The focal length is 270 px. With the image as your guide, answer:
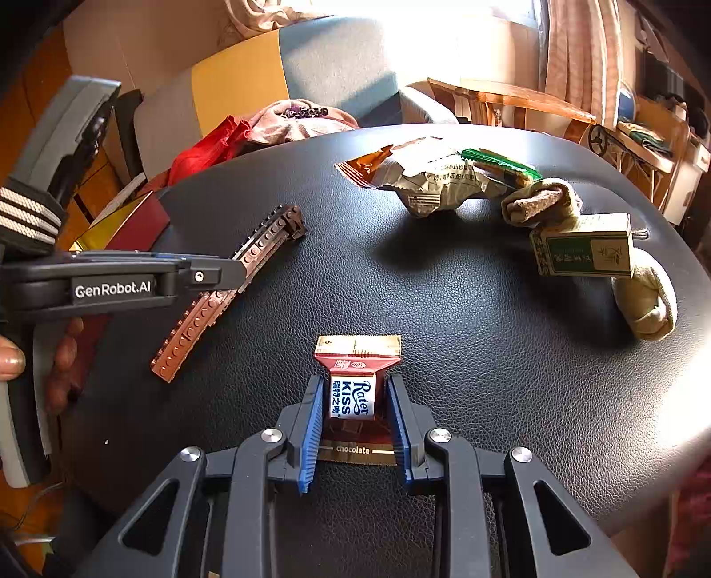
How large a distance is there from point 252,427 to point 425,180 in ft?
0.599

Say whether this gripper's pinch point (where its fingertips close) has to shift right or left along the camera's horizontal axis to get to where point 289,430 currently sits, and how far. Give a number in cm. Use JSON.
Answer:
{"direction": "left", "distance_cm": 2.3}

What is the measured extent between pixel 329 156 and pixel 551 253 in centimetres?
30.3

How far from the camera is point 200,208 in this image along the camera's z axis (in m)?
0.312

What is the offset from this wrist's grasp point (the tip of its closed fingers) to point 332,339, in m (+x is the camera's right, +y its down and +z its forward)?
(-0.011, -0.024, -0.003)

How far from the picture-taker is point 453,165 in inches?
6.60

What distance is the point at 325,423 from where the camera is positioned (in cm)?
11.3

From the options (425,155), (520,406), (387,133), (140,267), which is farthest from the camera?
(387,133)

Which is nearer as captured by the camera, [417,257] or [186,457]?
[186,457]

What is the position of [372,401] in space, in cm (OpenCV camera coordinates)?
(0.7, 3.6, 10.6)

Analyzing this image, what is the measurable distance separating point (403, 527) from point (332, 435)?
54mm

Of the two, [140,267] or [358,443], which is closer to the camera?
[140,267]

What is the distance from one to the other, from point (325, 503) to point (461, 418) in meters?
0.075

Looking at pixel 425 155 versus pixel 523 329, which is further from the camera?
pixel 425 155

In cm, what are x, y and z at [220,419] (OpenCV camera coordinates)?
(-7.6, 6.1, 13.3)

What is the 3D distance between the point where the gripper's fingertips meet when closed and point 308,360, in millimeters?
34

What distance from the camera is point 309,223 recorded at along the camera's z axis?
0.754 feet

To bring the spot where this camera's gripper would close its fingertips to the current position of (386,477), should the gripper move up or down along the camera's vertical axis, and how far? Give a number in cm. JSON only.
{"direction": "down", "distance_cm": 3.7}

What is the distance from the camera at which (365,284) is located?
0.176m

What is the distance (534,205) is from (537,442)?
0.432 ft

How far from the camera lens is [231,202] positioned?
0.978 feet

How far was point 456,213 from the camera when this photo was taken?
0.210 m

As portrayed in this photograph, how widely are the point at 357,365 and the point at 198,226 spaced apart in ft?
0.917

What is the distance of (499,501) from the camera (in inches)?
2.38

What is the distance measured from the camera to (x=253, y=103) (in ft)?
2.366

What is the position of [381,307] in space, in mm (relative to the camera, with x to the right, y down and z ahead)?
(16, -2, 162)

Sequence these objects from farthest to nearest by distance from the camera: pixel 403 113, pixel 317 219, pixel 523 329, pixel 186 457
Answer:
1. pixel 403 113
2. pixel 317 219
3. pixel 523 329
4. pixel 186 457
